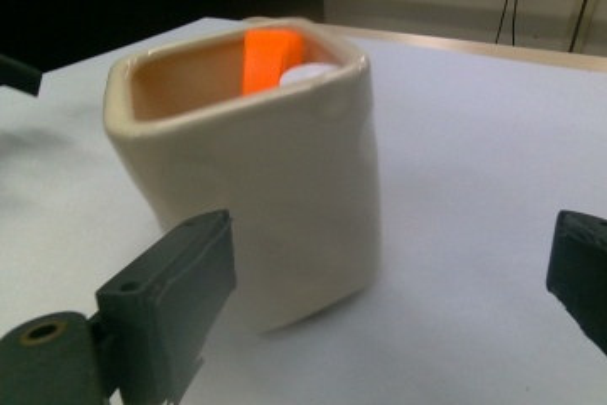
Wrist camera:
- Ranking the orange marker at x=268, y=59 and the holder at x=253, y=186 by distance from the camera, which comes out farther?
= orange marker
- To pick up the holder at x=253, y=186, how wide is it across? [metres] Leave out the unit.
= 0.074
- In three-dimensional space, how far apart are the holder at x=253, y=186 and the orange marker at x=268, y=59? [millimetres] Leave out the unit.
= 63
